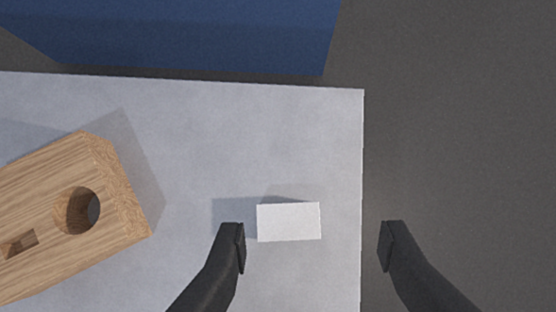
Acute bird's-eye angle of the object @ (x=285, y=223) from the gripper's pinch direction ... 2°
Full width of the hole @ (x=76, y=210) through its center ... 5 centimeters
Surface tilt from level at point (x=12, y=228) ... 0°
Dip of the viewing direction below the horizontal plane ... 80°
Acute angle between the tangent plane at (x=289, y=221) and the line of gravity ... 90°
